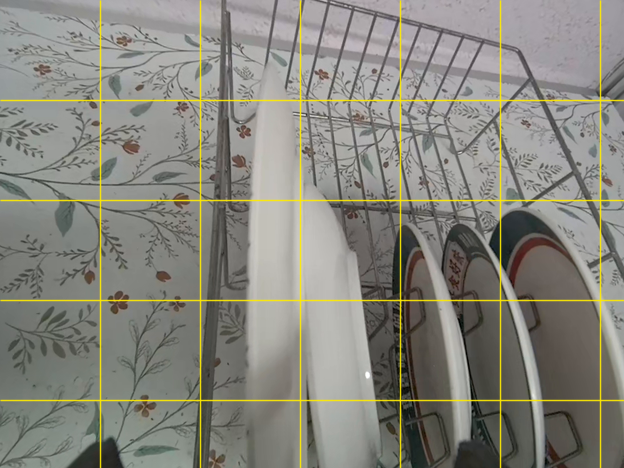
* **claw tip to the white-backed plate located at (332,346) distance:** 3.4 inches
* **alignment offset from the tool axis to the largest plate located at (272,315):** 0.2 inches left, 0.2 inches up
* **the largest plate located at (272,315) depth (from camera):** 5.1 inches
